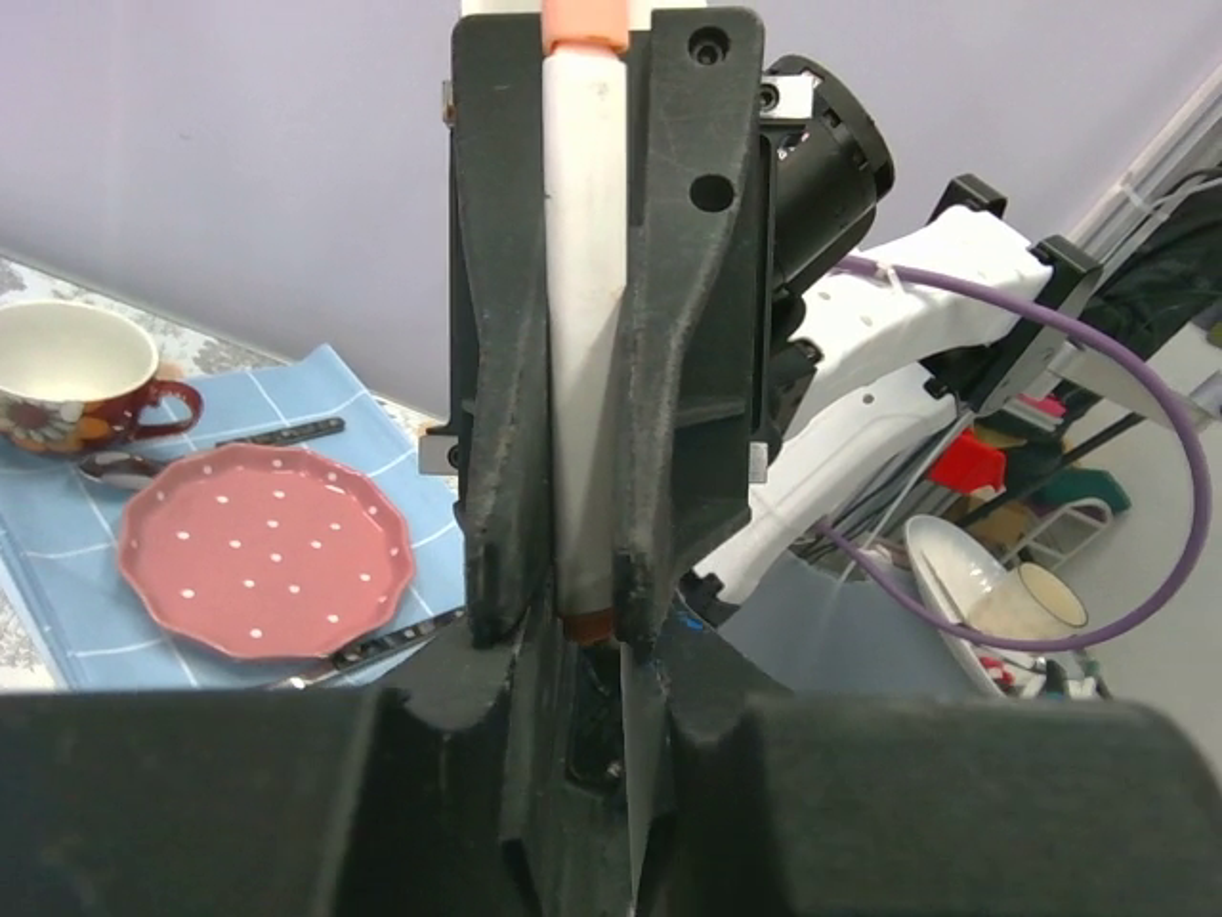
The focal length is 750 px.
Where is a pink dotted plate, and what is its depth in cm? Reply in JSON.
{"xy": [264, 553], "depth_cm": 53.6}
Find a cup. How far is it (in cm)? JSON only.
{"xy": [79, 363], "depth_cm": 54.1}
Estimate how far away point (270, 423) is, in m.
0.643
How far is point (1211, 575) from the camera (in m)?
2.101
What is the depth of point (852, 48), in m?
0.569
